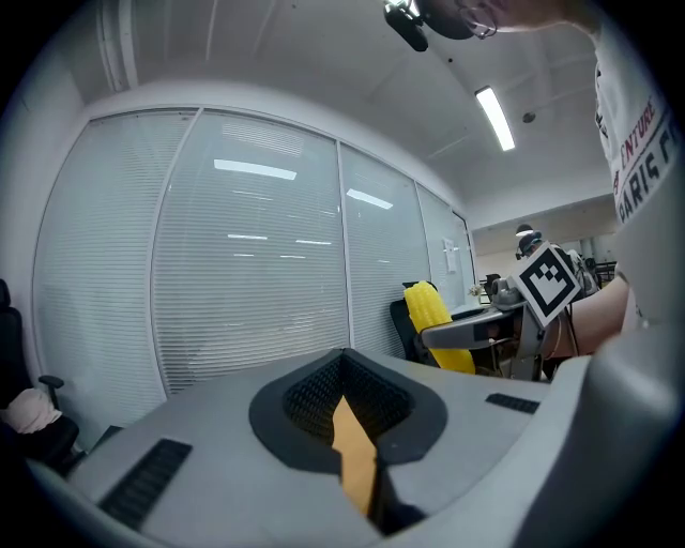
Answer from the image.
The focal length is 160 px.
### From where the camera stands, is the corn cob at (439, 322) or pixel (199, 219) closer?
corn cob at (439, 322)

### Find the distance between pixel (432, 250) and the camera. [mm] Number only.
1713

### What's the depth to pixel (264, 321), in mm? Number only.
748

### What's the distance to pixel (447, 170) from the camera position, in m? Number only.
2.643

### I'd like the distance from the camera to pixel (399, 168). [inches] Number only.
63.1

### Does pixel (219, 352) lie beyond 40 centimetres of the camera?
yes

